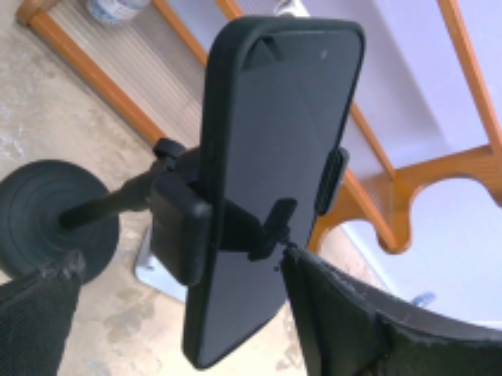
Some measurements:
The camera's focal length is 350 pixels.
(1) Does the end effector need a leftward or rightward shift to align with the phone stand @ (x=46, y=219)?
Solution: Left
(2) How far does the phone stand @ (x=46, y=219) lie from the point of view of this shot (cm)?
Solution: Approximately 27.8 cm
